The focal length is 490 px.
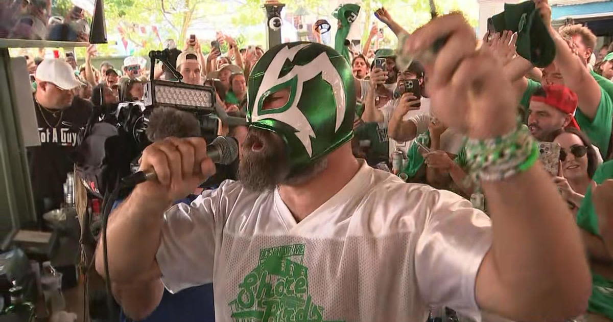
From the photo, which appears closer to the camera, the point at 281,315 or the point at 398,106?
the point at 281,315

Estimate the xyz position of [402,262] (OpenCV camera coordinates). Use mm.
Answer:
(222, 235, 1126)

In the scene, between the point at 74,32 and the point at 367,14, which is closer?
the point at 74,32

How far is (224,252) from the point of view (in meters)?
1.31

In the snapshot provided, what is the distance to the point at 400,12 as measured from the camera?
4.52 meters

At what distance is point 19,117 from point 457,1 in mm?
2837

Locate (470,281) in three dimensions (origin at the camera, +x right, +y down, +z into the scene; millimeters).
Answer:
(314, 231, 933)

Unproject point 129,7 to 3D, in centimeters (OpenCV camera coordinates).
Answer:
(-230, -199, 634)

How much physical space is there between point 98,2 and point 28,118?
30.4 inches

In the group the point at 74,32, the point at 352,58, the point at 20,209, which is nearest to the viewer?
the point at 74,32

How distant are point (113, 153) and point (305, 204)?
1.34 m

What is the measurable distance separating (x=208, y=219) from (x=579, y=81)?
4.88 feet

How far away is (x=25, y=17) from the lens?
1.97 metres

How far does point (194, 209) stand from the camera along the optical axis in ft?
4.64

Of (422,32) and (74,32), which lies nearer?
(422,32)

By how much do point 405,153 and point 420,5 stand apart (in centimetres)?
179

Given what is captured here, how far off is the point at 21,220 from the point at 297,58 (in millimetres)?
2161

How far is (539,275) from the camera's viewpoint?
802mm

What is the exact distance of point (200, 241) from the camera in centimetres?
137

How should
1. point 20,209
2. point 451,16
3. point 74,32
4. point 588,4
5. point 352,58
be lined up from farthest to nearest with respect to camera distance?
point 588,4, point 352,58, point 20,209, point 74,32, point 451,16

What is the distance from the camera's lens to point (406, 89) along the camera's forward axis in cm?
302

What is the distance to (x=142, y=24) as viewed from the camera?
21.4 ft

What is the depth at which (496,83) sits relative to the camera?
74 centimetres
